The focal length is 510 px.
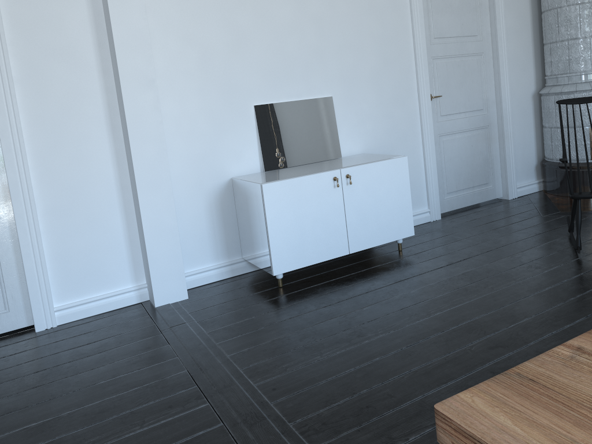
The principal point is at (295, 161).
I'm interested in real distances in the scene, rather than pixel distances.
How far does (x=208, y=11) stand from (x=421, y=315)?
2.46m

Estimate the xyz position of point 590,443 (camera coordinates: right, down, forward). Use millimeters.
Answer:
(405, 389, 701)

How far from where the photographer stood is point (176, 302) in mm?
3396

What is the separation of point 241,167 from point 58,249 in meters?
1.34

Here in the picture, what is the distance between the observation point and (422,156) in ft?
15.2

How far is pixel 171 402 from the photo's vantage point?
2.22 meters

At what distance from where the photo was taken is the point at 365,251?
401cm

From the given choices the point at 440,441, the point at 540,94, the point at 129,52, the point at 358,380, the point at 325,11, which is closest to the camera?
the point at 440,441

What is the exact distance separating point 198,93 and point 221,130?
31 centimetres

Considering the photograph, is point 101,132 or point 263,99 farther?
point 263,99

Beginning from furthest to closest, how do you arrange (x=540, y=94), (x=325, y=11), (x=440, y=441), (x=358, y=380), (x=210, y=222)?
(x=540, y=94) > (x=325, y=11) > (x=210, y=222) > (x=358, y=380) > (x=440, y=441)

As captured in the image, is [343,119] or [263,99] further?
[343,119]

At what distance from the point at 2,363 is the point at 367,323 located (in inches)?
79.1

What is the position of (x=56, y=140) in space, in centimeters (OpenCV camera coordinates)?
(-150, -13, 320)

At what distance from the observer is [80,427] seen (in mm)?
2113

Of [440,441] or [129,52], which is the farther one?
[129,52]

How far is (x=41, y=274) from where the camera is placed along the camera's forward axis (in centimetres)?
318

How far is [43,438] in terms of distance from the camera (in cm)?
207

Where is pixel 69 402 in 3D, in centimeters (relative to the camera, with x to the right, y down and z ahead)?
(-103, 110, 232)

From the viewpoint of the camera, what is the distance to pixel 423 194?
4.64m

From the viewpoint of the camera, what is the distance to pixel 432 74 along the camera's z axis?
4.70m

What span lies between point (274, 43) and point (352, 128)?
38.1 inches

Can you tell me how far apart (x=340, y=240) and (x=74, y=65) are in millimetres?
2102
